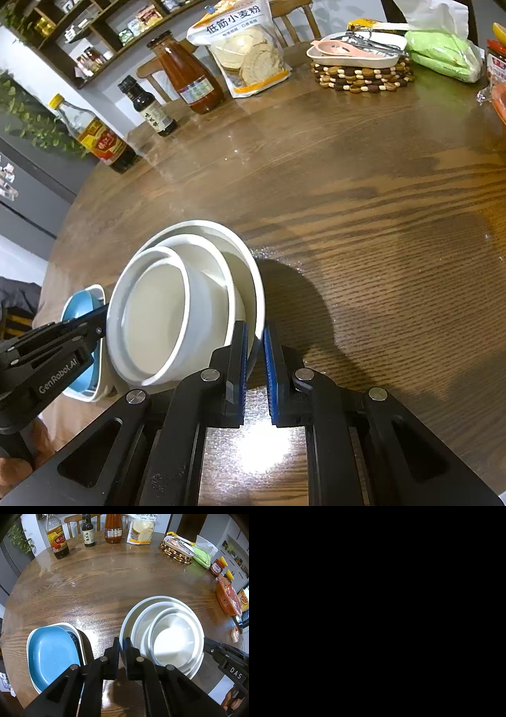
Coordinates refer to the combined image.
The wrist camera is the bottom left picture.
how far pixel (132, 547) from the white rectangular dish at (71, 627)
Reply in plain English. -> Close to 34.2cm.
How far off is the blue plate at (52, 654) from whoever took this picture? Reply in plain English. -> The blue plate at (52, 654) sits about 13.4cm away.
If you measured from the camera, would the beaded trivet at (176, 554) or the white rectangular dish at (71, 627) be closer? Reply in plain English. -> The white rectangular dish, it seems.
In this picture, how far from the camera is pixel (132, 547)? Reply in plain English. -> 30.2cm or so.
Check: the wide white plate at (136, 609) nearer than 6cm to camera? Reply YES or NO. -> NO
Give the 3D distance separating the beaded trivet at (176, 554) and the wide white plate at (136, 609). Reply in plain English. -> About 33.8cm apart.
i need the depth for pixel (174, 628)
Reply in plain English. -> Its depth is about 13.5cm.
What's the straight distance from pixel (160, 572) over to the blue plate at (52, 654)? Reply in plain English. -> My estimate is 33.6cm.
